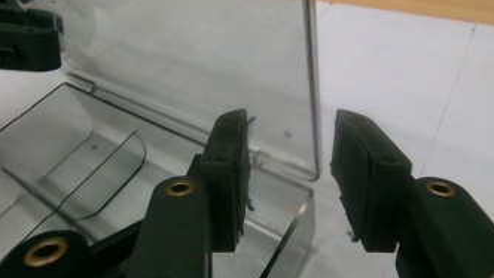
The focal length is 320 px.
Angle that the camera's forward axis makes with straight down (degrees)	41
